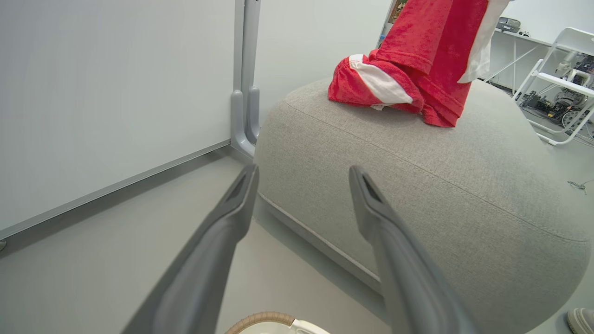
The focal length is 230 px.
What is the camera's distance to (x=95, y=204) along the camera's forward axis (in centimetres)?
48.2

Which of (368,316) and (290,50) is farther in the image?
(290,50)

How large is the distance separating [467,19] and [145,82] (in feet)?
1.762

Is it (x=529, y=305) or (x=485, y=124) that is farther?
(x=485, y=124)

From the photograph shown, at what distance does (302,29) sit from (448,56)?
0.505m

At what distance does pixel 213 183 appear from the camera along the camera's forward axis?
62.0cm

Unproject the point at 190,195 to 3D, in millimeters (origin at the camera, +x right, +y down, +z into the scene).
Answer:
(-266, 89, 569)

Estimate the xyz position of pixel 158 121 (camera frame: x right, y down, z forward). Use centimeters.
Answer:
(-29.8, -8.2, 48.7)

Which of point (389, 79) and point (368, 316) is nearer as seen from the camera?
point (389, 79)

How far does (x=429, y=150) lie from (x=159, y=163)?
56.2 centimetres

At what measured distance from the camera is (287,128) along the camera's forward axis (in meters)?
0.400

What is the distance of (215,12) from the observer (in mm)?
471

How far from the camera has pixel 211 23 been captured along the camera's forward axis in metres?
0.478

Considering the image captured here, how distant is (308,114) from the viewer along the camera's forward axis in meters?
0.390

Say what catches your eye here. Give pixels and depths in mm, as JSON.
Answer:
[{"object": "grey post", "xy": [243, 116], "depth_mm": 681}, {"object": "grey seat", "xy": [418, 186], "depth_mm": 306}]

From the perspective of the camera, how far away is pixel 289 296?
16.52 inches

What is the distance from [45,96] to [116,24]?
153 mm

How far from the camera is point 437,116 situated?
353mm
